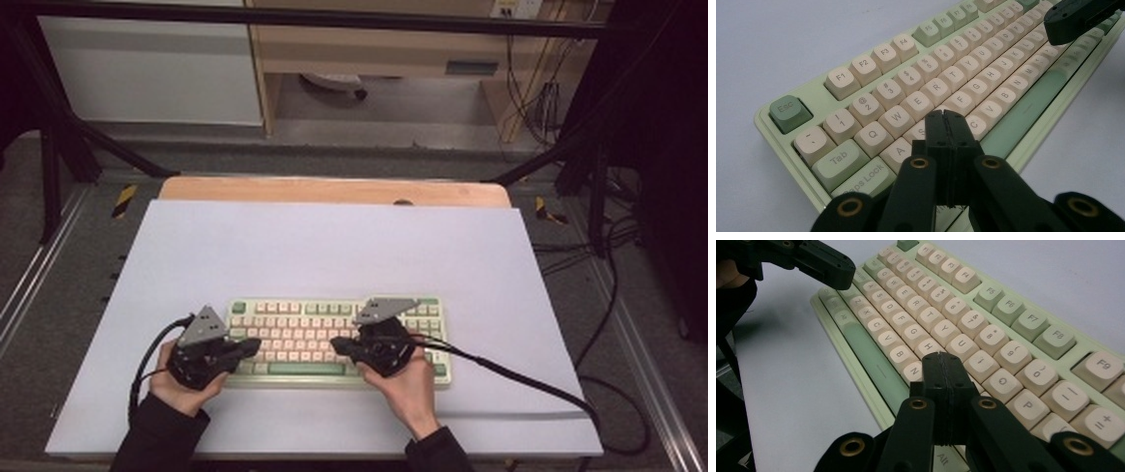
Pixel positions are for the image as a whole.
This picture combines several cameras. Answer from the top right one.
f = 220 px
(1) Depth reading at the spot at 1062,124?
Solution: It's 0.185 metres away.
(2) From where the camera stands, is the spot at 871,148 or the keyboard at 917,90 closer?
Solution: The spot at 871,148.
(3) What's nearer the camera in this picture, the spot at 760,168 or the spot at 929,161?
Solution: The spot at 929,161 is closer to the camera.
(4) Guess how far the spot at 1022,224 is from the lens.
Solution: The depth is 0.046 metres.
(5) Tell me if the spot at 935,55 is beyond 0.31 metres from the camera. Return a boolean.
Solution: False
